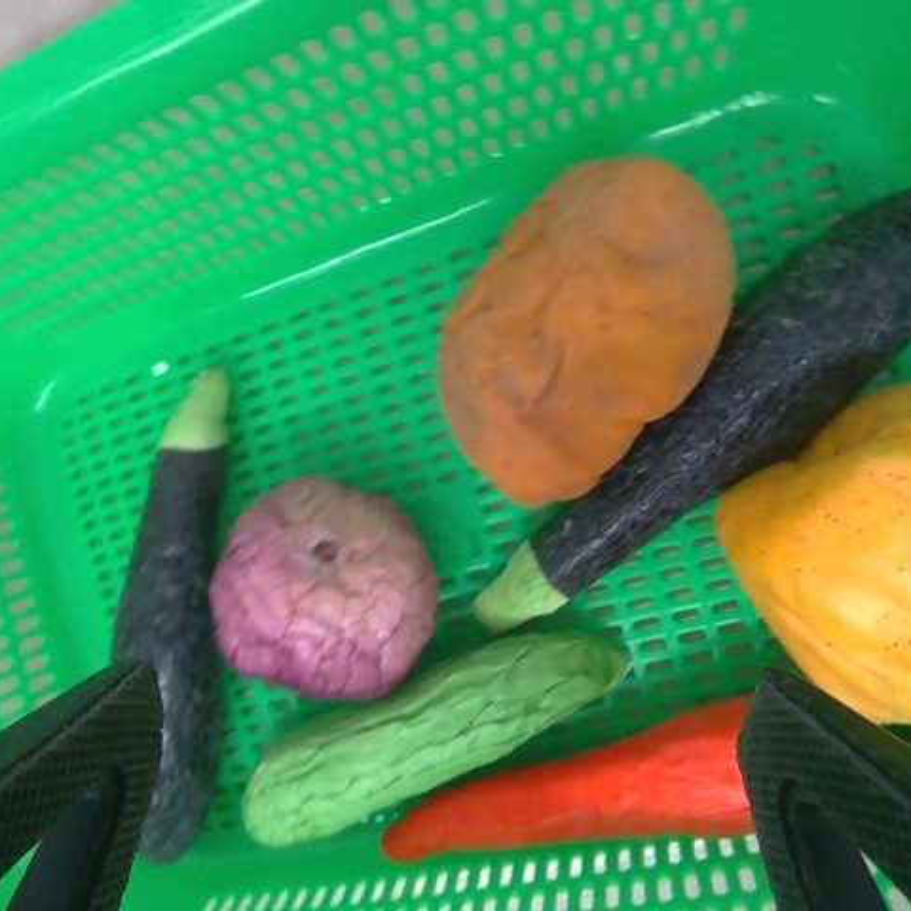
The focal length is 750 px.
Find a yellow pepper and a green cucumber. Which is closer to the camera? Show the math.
Yellow pepper: at (896, 551), depth ≈ 15.0 cm
Green cucumber: at (365, 758), depth ≈ 21.5 cm
Comparison: 15.0 < 21.5
Closer to the camera: yellow pepper
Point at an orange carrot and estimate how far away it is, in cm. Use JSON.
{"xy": [669, 779], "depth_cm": 19.7}
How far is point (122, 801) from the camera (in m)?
0.085
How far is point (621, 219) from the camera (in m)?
0.162
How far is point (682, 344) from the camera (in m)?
0.167
